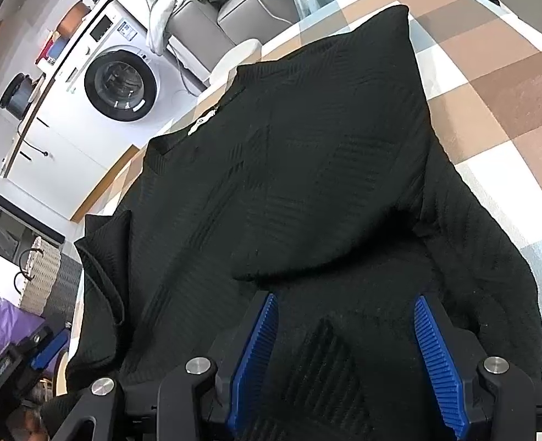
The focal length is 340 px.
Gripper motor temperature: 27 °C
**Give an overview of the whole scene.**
A dark, black-looking garment is spread out over a surface with a tan and white checked pattern, with part of it folded over. A white front-loading washing machine with a round door is visible at the upper left. Two blue fingertips and dark gripper parts show at the bottom of the view.

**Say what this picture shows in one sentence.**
The picture shows a dark piece of clothing lying on a checked surface in front of a gripper with blue fingers, with a white washing machine in the background.

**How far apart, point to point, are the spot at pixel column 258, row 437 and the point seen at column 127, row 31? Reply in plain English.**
Straight line: 224.7 cm.

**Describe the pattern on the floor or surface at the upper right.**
It has a checked pattern of tan or brownish and whitish blocks.

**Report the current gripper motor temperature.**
The gripper motor temperature is 27 °C.

